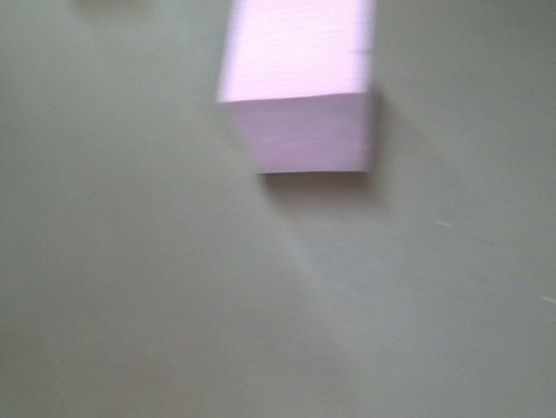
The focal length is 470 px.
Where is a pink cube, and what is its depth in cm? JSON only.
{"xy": [295, 80], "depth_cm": 20.5}
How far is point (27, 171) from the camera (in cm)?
31.4
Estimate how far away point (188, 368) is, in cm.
24.1
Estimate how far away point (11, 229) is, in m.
0.302
